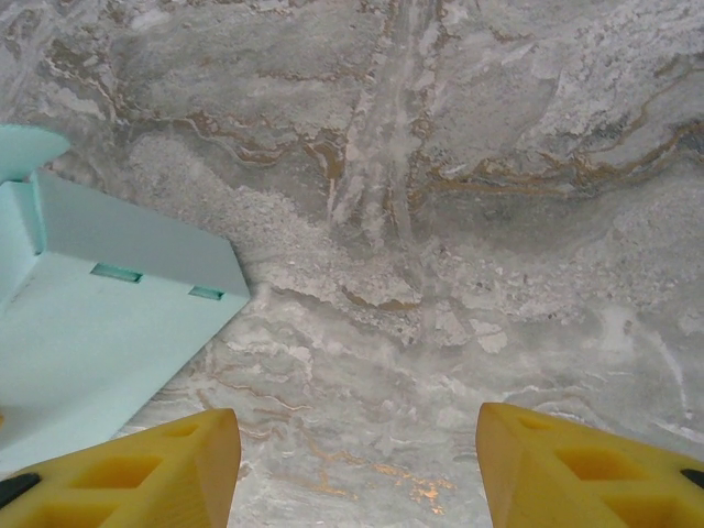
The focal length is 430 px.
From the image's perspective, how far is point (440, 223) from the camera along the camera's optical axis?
0.196 meters

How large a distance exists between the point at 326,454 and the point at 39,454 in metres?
0.155

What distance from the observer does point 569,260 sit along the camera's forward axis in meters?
0.171

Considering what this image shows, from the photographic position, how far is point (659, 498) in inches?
2.27

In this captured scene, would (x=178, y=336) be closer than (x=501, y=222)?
No

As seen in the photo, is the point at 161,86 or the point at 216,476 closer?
the point at 216,476

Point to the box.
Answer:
(99, 330)

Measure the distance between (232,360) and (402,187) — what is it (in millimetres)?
128

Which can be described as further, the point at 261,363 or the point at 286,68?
the point at 286,68

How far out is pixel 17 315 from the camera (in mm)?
150

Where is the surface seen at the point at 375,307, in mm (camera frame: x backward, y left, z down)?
(-203, -10, 20)

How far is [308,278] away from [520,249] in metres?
0.102

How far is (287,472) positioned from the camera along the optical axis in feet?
0.682

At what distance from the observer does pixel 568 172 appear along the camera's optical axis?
0.176 m

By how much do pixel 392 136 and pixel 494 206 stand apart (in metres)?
0.062

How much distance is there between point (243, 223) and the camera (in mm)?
243

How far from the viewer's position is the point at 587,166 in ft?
0.570

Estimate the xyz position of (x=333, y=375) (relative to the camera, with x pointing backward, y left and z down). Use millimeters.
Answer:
(-206, 9, 53)
